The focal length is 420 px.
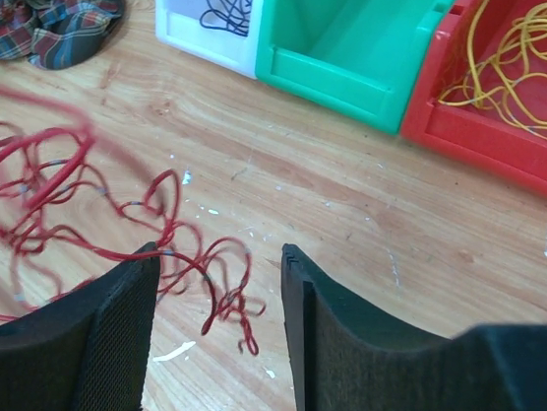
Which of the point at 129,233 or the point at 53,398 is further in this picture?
the point at 129,233

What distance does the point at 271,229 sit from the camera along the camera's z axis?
0.311 m

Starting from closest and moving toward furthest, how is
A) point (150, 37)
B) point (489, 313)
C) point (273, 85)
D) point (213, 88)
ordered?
point (489, 313) → point (273, 85) → point (213, 88) → point (150, 37)

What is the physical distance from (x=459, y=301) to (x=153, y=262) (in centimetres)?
19.9

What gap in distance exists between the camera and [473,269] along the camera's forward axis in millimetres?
265

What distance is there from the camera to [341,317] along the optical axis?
0.272ft

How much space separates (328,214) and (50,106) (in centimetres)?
32.8

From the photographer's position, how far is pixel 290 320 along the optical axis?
0.398 feet

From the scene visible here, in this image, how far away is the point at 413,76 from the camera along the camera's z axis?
258 millimetres

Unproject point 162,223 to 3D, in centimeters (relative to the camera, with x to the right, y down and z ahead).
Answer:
(-9.0, 1.4, 33.9)

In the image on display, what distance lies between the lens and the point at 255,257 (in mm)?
305

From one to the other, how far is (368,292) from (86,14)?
0.399 meters

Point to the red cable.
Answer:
(12,187)

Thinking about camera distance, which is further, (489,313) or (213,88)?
(213,88)

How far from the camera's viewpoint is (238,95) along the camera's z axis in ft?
1.205

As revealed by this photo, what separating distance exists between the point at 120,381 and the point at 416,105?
23.1 cm

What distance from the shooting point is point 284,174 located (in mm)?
325

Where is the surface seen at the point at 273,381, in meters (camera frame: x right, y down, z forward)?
(0.000, 0.112, 0.270)
